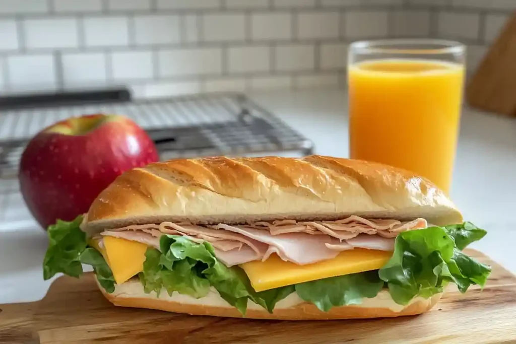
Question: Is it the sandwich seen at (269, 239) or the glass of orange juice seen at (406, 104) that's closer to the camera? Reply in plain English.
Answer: Checking the sandwich seen at (269, 239) against the glass of orange juice seen at (406, 104), the one with less depth is the sandwich.

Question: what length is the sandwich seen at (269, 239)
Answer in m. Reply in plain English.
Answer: The physical length of the sandwich seen at (269, 239) comes to roughly 0.216 metres.

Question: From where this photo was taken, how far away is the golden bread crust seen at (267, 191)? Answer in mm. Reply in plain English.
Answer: From the viewpoint of this photo, the golden bread crust seen at (267, 191) is 470 millimetres away.

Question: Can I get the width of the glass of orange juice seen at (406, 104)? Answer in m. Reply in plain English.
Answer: Side to side, the width of the glass of orange juice seen at (406, 104) is about 0.070 metres.

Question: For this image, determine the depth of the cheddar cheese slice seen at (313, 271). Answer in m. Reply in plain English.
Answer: The camera is separated from the cheddar cheese slice seen at (313, 271) by 0.460 metres.

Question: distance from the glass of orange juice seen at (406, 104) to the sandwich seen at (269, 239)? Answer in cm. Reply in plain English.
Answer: The direct distance between the glass of orange juice seen at (406, 104) and the sandwich seen at (269, 239) works out to 15.5 centimetres.

